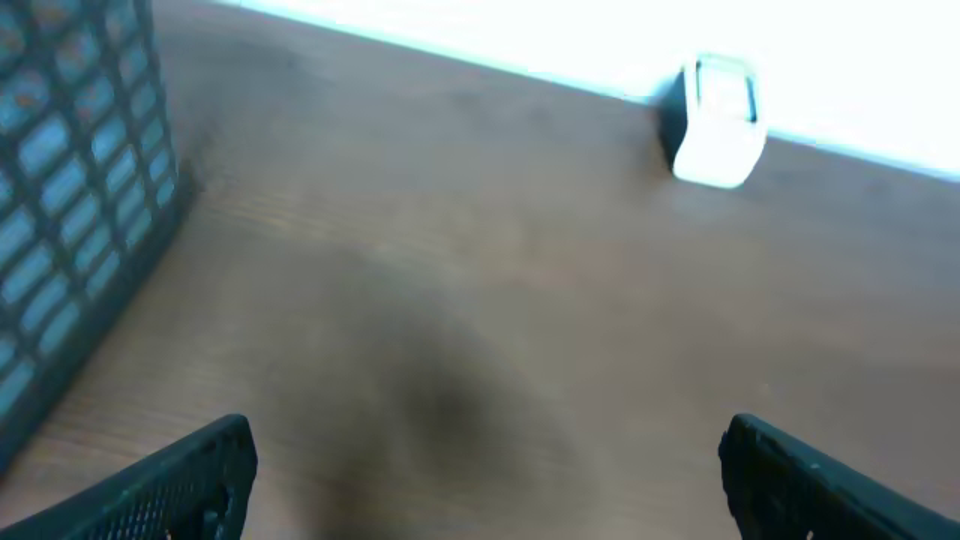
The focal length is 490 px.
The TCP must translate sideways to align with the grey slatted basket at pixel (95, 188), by 20 centimeters left.
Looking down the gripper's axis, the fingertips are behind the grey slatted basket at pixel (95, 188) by 17 centimeters.
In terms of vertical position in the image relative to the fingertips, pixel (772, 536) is further down.
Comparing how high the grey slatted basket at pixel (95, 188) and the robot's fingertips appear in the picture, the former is higher.
